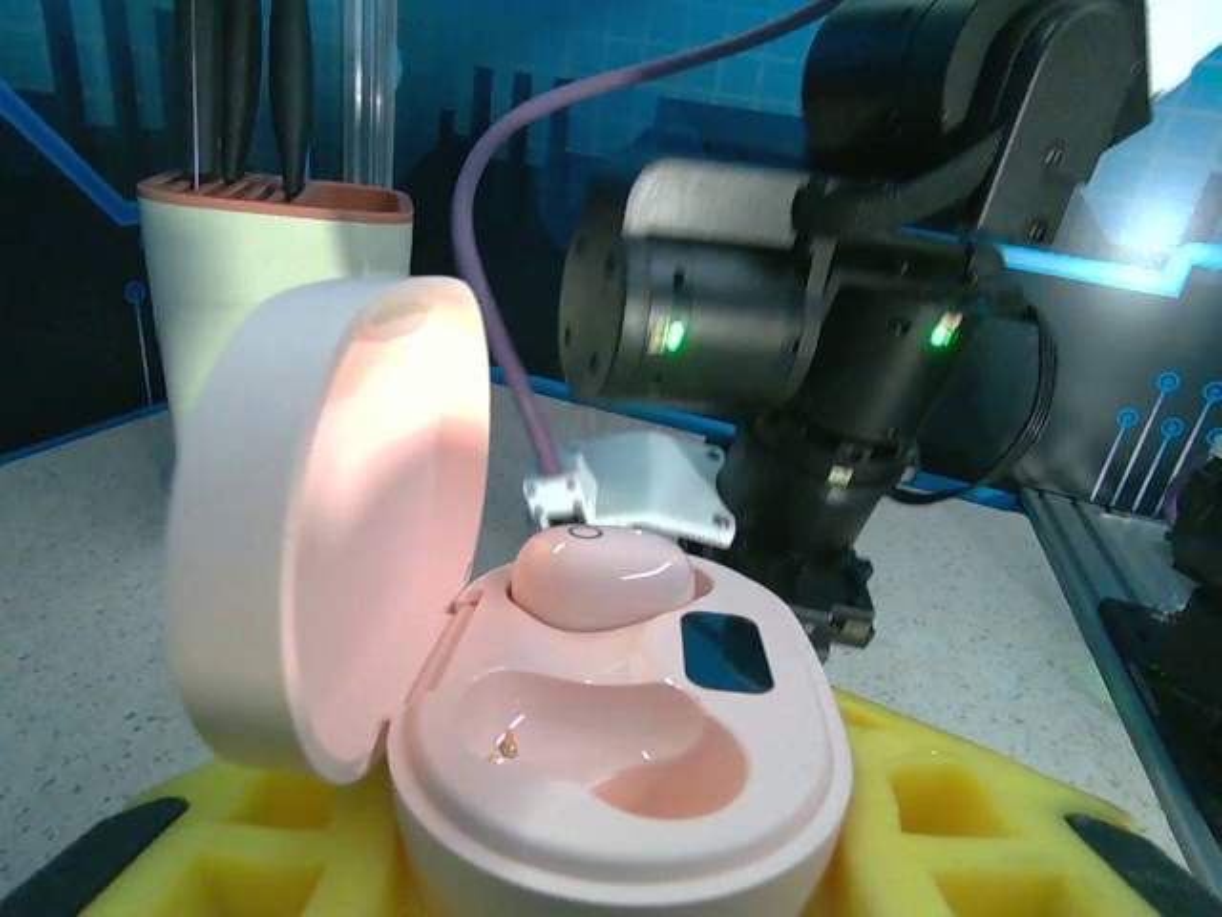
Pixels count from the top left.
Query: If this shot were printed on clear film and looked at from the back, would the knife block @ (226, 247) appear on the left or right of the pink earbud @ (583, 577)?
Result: right
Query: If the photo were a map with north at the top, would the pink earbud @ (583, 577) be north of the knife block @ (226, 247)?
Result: no
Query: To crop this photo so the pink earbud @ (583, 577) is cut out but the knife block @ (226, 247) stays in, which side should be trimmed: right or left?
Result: right
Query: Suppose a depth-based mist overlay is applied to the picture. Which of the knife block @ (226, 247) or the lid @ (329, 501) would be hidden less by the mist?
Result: the lid
